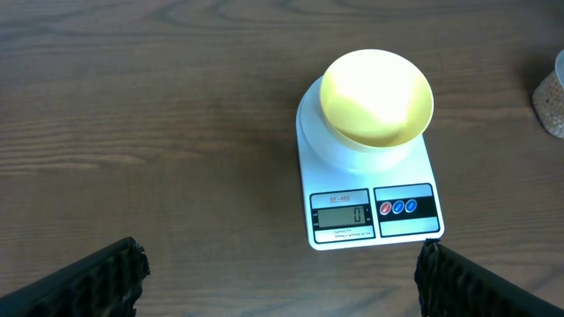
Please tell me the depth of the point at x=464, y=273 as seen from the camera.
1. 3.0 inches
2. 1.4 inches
1
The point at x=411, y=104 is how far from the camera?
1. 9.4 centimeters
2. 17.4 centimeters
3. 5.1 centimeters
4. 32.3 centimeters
4
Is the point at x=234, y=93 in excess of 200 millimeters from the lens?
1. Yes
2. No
1
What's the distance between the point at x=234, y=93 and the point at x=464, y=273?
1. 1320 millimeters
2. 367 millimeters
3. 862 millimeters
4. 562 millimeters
2
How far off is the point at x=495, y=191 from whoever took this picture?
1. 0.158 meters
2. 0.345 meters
2
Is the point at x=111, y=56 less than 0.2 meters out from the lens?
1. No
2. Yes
1
